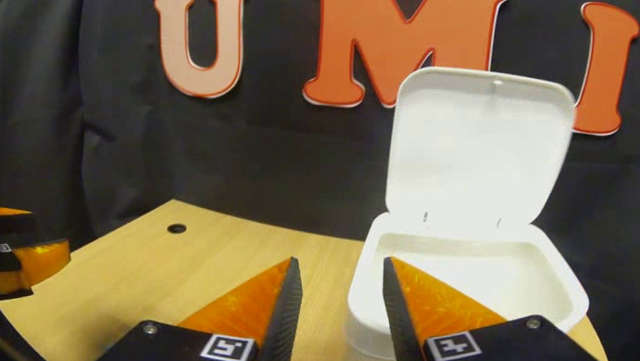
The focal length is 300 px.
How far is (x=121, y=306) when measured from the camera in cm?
41.1

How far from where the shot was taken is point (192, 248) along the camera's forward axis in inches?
24.87

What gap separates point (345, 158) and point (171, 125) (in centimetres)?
47.3

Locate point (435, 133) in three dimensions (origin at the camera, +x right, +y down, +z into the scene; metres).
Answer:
(0.111, -0.049, 0.264)

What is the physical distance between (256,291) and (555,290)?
266 millimetres

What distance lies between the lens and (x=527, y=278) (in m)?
0.255

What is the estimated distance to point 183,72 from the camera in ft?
1.991

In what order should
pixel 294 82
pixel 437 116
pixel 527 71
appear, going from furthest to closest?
pixel 294 82, pixel 527 71, pixel 437 116

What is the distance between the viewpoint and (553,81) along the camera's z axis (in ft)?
1.228

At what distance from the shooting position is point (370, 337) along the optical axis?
0.599 ft

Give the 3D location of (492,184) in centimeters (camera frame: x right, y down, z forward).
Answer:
(18.0, 1.1, 27.5)

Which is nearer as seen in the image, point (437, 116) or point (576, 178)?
point (437, 116)

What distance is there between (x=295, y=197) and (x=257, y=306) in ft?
1.860

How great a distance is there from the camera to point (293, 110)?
0.566m

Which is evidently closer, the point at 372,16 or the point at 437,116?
the point at 437,116

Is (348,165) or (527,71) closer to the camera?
(527,71)

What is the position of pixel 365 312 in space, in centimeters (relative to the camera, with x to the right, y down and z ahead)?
(3.0, 10.8, 19.2)

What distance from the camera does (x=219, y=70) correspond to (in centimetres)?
57.3

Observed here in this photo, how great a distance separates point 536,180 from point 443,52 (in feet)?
0.965

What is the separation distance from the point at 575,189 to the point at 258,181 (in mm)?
714

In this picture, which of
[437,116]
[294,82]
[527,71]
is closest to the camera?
[437,116]

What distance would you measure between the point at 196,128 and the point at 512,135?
26.08 inches

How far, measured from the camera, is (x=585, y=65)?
1.090ft
